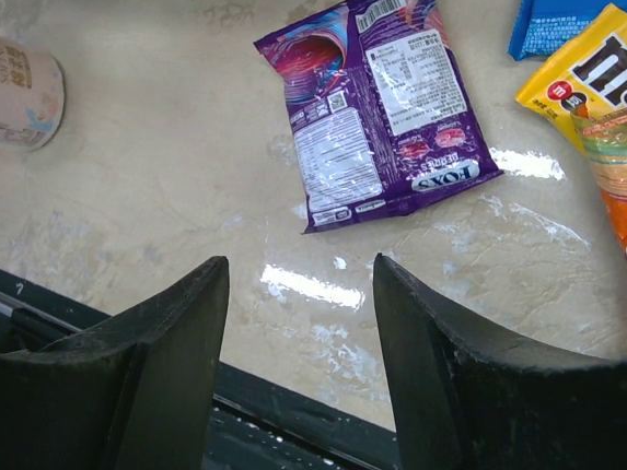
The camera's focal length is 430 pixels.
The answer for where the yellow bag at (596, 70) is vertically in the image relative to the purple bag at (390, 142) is up.
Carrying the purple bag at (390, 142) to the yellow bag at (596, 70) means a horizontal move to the right in the frame.
